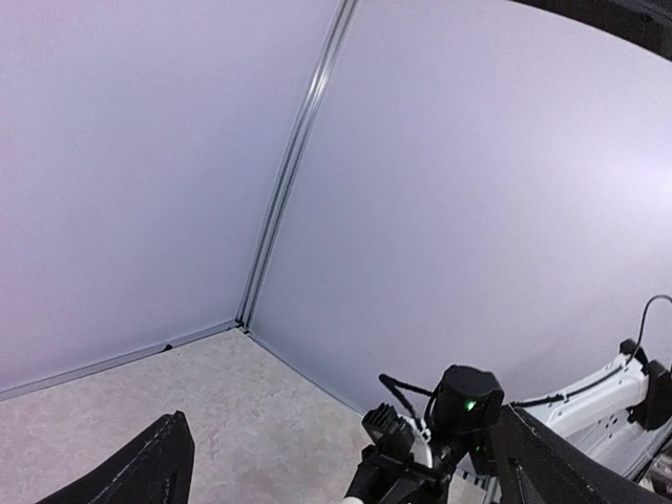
### Is the green light at 467,404 leftward or rightward of the gripper?
Right.

### How far away along the pointing direction is the green light at 467,404 from the gripper fingertips (centimetres)?
17.5 cm.

